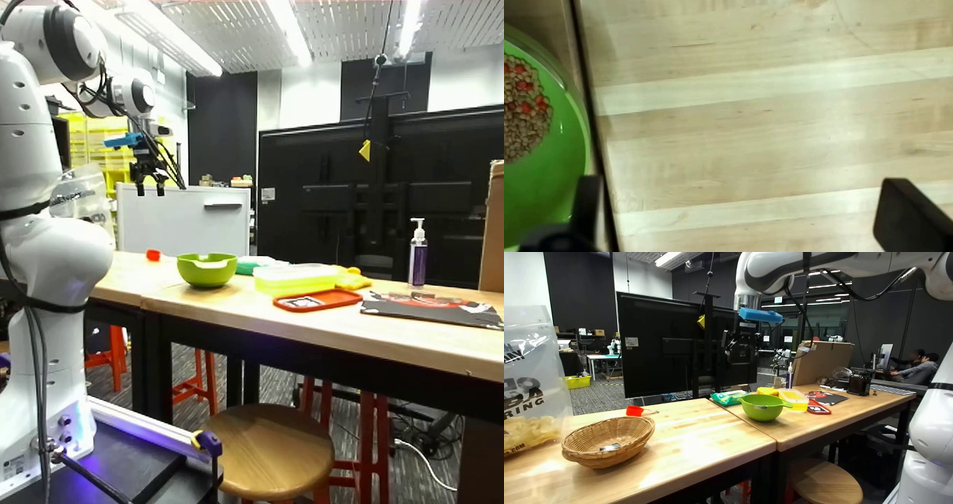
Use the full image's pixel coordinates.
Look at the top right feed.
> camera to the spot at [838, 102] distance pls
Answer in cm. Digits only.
45.6
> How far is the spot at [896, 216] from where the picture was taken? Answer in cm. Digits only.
15.8
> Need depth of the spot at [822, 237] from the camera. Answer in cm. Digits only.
52.1
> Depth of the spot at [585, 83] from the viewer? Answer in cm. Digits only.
42.0
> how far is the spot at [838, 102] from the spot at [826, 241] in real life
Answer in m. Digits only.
0.154
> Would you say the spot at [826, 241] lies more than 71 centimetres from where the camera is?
no
